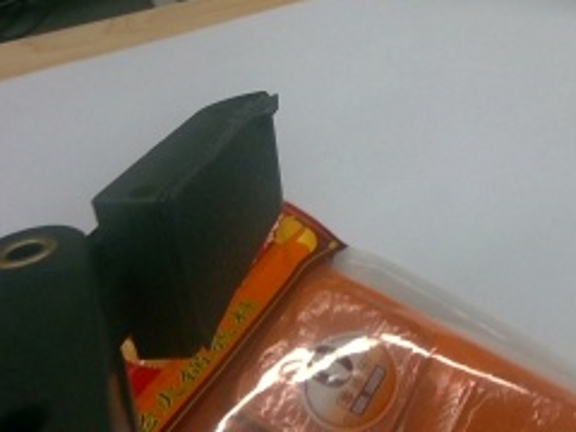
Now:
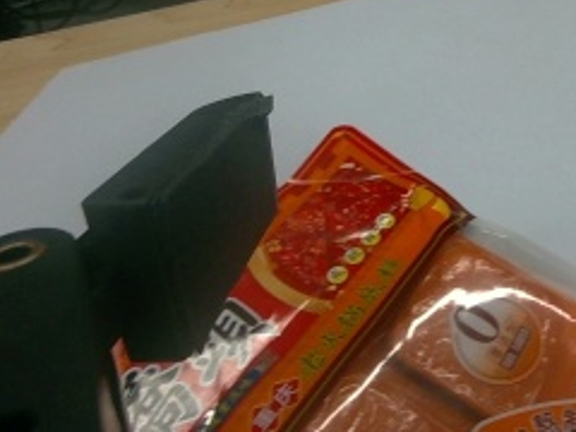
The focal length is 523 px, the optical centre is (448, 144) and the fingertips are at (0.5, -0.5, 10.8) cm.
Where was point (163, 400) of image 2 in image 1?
out of view
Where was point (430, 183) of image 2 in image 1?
[300, 213]
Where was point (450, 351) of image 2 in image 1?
[297, 400]
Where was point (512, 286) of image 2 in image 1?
[371, 322]
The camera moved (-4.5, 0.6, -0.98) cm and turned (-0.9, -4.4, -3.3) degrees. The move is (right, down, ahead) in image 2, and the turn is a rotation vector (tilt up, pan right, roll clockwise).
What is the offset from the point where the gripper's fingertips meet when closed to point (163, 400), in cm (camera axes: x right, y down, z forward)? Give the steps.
Match in image 1: out of view, so can't triangulate
Depth: about 19.2 cm
Right of the camera: about -10.6 cm
Down from the camera: about 9.5 cm
From the fingertips = (right, down, depth) - fingertips = (-10.6, 9.5, 19.2) - (0.5, -0.5, 10.8) = (-11.1, 10.0, 8.4) cm
Between the fingers? no
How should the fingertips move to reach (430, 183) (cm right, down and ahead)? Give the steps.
Match in image 1: (300, 213)
Lens distortion: small
With the camera's turn undone = (300, 213) rotated by (0.9, 4.4, 3.3) degrees = (339, 196)
Parallax in x = 339 - 430 = -91 px
Pixels from centre = 339 - 448 = -109 px
Depth = (focal length * move right - pixels from centre * move ahead) / parallax = (523 * (-4.5) - (-109) * (-0.98)) / (-91) = (-2353.5 - 106.82) / (-91) = -2460.32 / (-91) = 27.0 cm
Right of the camera = (x - centre x) * depth / focal length = (430 - 448) * 27.0 / 523 = -0.9 cm
Down from the camera = (y - centre y) * depth / focal length = (183 - 144) * 27.0 / 523 = 2.0 cm
From the fingertips = (right, down, depth) - fingertips = (-0.9, 2.0, 27.0) - (0.5, -0.5, 10.8) = (-1.4, 2.5, 16.2) cm
Between the fingers? no
